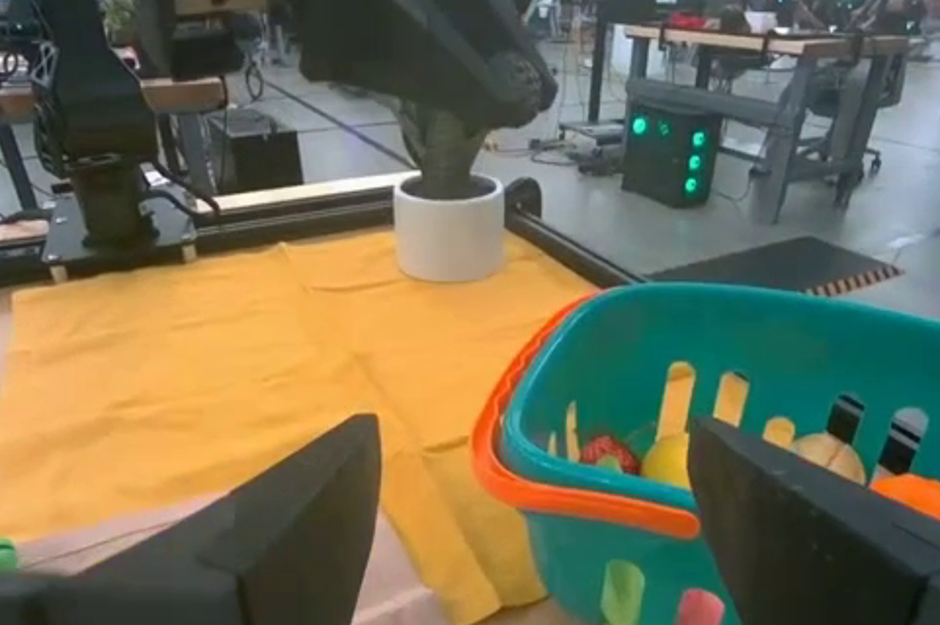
### What's the forward offset of the white pot at (448, 231) from the fingertips along the tool axis in millimetres? Leave out the unit.
437

### What direction, left or right, puts the gripper in line with the white pot at (448, 231)?
left

